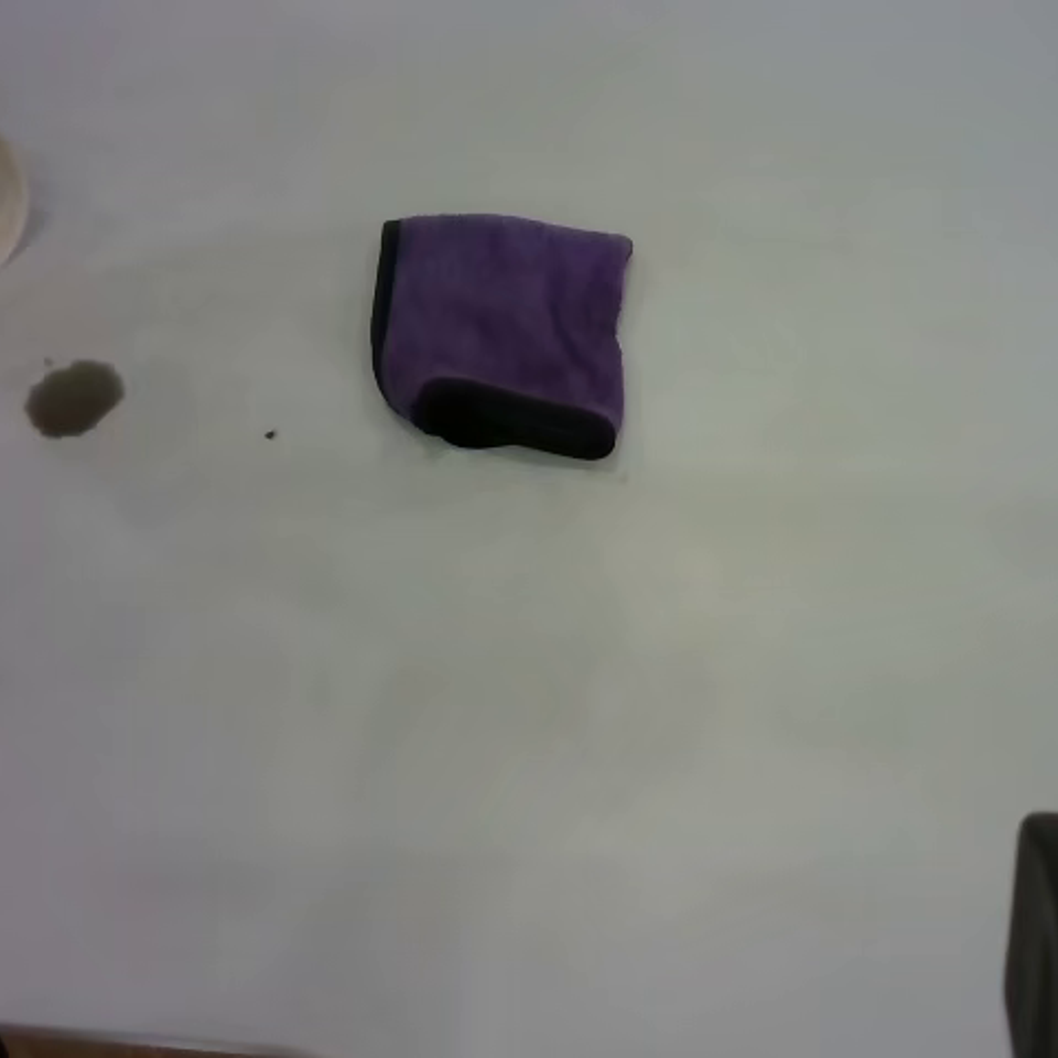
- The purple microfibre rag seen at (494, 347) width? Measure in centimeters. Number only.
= 10.7
